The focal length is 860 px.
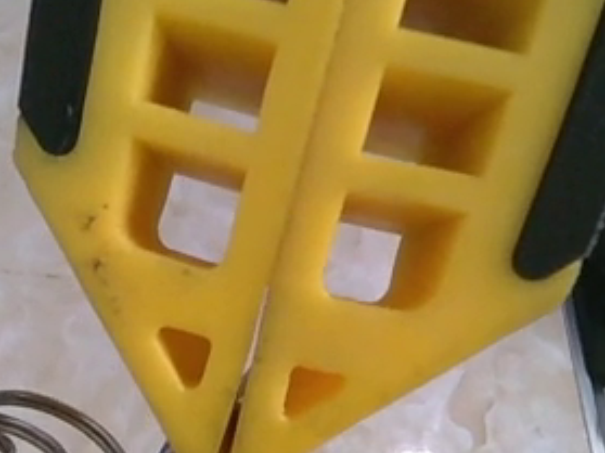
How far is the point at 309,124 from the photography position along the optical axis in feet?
0.238

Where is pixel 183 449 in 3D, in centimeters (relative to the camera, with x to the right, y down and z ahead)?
(-1.2, 2.2, 8.3)

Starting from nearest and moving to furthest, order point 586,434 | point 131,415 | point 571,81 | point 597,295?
point 571,81, point 131,415, point 586,434, point 597,295

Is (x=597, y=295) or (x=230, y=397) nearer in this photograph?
(x=230, y=397)

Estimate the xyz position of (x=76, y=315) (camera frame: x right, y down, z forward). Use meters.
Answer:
(-0.124, 0.049, 0.460)

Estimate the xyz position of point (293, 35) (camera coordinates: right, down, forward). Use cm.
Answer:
(-0.1, -1.6, 7.0)

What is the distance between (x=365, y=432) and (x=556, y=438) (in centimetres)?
11.8

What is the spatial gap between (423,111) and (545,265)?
0.057ft

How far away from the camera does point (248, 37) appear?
0.233ft

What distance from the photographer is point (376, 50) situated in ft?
0.231

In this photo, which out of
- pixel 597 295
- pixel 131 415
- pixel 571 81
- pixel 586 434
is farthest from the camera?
pixel 597 295

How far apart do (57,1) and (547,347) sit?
512 mm

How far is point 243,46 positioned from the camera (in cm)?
7.3

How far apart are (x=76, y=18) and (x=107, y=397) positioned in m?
0.392

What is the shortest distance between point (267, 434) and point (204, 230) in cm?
43.5

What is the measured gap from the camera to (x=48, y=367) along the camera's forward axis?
1.438 feet

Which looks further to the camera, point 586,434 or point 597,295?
point 597,295

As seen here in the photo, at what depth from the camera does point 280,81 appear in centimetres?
7.1

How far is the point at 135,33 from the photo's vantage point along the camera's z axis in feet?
0.232

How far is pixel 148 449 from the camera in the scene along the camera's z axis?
1.407 feet

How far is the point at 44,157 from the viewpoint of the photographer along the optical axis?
7.4 cm

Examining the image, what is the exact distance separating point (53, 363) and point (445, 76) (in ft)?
1.327

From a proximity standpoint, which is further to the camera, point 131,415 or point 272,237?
point 131,415
